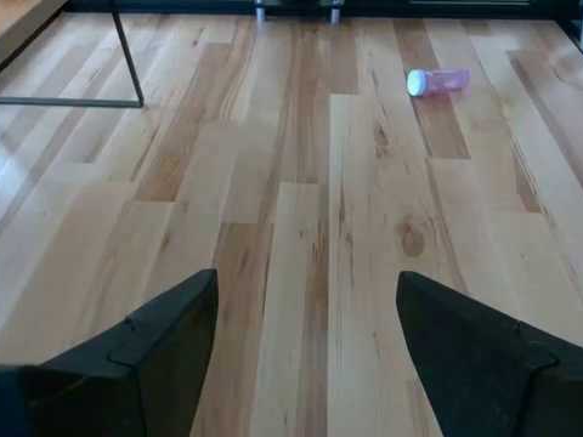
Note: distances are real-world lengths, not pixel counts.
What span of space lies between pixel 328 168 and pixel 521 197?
16.7 cm

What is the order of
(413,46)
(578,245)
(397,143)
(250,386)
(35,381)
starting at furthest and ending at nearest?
(413,46) → (397,143) → (578,245) → (250,386) → (35,381)

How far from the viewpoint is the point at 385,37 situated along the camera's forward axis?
529mm

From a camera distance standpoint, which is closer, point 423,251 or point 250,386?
point 250,386

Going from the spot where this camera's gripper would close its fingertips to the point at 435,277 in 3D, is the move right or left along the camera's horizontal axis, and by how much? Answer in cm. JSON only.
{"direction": "right", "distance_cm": 9.8}

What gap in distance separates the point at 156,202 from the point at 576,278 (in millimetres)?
331

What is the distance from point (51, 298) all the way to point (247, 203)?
162 mm

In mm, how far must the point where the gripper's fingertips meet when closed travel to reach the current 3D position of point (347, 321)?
167

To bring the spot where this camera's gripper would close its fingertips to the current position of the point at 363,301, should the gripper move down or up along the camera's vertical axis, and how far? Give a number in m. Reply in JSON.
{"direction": "down", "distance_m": 0.038}

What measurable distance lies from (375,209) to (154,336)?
282mm

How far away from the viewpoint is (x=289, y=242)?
30.8 cm

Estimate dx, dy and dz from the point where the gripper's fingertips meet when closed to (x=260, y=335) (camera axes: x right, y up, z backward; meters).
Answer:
(-0.027, -0.057, -0.149)

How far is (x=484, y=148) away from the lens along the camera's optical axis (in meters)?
0.382

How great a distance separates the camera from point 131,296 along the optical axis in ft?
0.904

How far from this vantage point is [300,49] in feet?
1.664

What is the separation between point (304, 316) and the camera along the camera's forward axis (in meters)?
0.268

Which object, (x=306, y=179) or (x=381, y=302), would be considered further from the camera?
(x=306, y=179)

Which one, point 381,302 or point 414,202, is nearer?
point 381,302

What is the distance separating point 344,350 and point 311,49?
395mm

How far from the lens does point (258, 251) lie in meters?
0.302

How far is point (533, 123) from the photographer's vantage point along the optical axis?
0.407 m

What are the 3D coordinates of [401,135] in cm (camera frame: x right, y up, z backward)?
(10.9, 8.2, -39.4)

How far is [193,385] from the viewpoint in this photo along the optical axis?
83 millimetres

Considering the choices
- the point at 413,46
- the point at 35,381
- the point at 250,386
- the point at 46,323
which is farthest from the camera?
the point at 413,46

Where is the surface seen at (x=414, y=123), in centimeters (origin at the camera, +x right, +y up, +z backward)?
(12.6, 9.7, -40.6)

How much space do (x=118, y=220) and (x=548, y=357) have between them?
317 millimetres

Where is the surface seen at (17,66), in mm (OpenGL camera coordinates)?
(-346, 193, -483)
